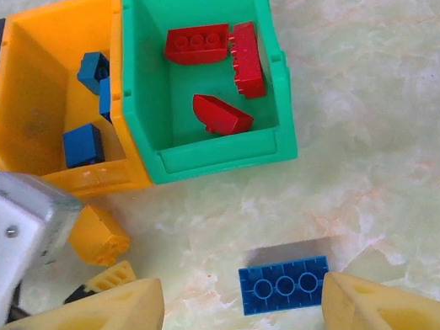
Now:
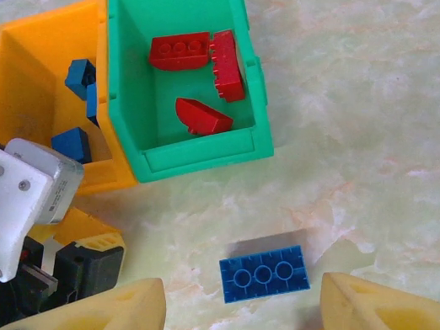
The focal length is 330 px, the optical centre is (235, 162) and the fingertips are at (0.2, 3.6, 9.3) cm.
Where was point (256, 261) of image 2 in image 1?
[278, 271]
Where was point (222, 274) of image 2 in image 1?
[241, 284]
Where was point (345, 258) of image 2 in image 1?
[373, 270]
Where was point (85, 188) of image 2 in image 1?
[97, 188]
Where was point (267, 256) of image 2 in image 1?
[290, 266]
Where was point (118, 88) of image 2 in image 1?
[132, 85]
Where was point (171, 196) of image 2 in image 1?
[187, 198]
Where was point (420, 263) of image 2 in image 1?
out of view
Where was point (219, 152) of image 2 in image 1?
[239, 154]
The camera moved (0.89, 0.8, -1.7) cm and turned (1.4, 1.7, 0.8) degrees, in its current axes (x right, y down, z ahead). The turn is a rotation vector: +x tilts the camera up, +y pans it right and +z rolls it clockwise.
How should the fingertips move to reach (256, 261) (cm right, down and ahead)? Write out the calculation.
Same point in image 1: (278, 271)
Lens distortion: small
Corrected for the turn = (278, 271) rotated by (-1.4, -1.7, -0.8) degrees = (270, 279)
Shift in y = 279 − 261 = 18 px
Pixels from centre = 279 − 162 = 117 px
Depth = (focal length × move down − pixels from centre × move ahead) ÷ shift = (330 × 0.8 − 117 × (-1.7)) ÷ 18 = (264 − (-198.9)) ÷ 18 = 462.9 ÷ 18 = 25.7 cm
Right of the camera = (x − centre x) × depth ÷ focal length = (256 − 235) × 25.7 ÷ 330 = 1.6 cm
Down from the camera = (y − centre y) × depth ÷ focal length = (261 − 162) × 25.7 ÷ 330 = 7.7 cm
From the fingertips = (right, down, depth) − fingertips = (1.6, 7.7, 25.7) − (0.2, 3.6, 9.3) = (1.4, 4.1, 16.4) cm
Between the fingers? no
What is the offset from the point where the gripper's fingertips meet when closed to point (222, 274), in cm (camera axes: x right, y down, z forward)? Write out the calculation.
Same point in image 1: (241, 284)
Lens distortion: small
Corrected for the turn = (241, 284) rotated by (-1.4, -1.7, -0.8) degrees = (233, 293)
Shift in y = 293 − 274 = 19 px
Pixels from centre = 293 − 162 = 131 px
Depth = (focal length × move down − pixels from centre × move ahead) ÷ shift = (330 × 0.8 − 131 × (-1.7)) ÷ 19 = (264 − (-222.7)) ÷ 19 = 486.7 ÷ 19 = 25.6 cm
Right of the camera = (x − centre x) × depth ÷ focal length = (222 − 235) × 25.6 ÷ 330 = -1.0 cm
Down from the camera = (y − centre y) × depth ÷ focal length = (274 − 162) × 25.6 ÷ 330 = 8.7 cm
From the fingertips = (right, down, depth) − fingertips = (-1.0, 8.7, 25.6) − (0.2, 3.6, 9.3) = (-1.2, 5.1, 16.3) cm
Between the fingers? no
